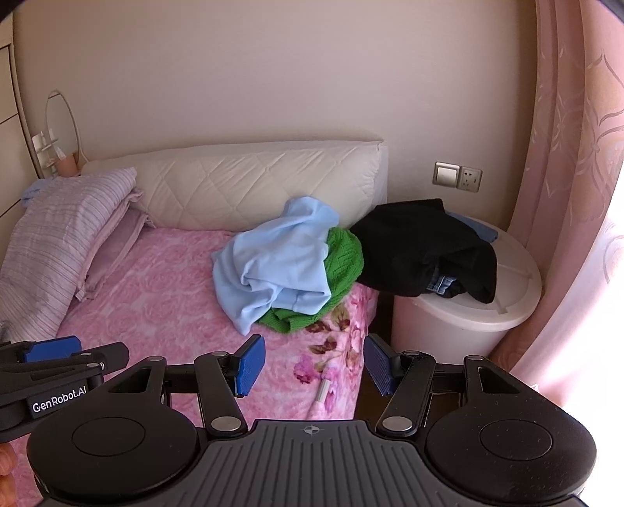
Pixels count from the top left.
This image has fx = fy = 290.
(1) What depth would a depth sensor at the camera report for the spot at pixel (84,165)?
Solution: 111.3 cm
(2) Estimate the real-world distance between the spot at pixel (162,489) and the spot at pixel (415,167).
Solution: 98.8 cm
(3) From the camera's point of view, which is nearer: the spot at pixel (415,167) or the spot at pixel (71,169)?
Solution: the spot at pixel (415,167)
